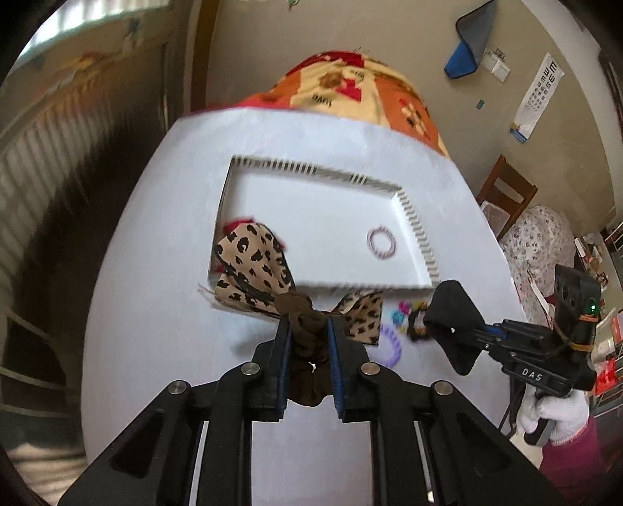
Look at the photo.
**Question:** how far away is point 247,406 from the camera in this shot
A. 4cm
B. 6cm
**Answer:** B

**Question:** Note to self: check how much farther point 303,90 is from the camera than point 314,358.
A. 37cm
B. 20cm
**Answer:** A

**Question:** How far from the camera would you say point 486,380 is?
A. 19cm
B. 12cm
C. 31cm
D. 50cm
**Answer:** C

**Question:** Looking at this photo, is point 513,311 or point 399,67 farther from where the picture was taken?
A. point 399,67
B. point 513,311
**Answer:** A

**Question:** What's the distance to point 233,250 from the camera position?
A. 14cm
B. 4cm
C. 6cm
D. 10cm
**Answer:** A

